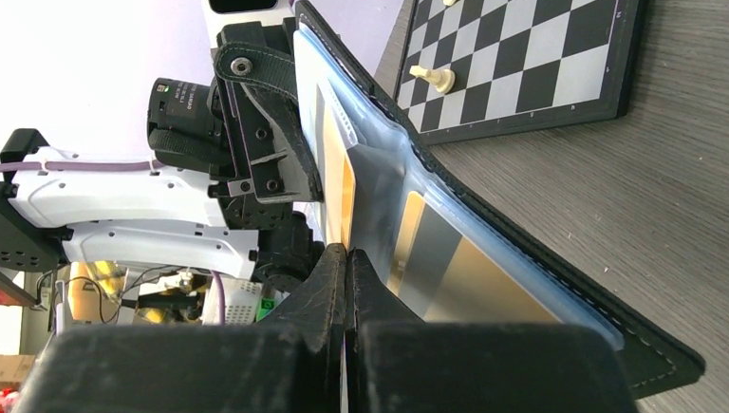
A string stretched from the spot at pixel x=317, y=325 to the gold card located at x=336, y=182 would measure 76 millimetres.
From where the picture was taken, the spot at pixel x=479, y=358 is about 33 millimetres away.
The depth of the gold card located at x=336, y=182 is 147 millimetres.
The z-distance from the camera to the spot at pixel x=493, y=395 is 31 millimetres.
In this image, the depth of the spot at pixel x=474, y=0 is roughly 407 millimetres.
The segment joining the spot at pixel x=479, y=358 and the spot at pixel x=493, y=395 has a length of 3 millimetres.
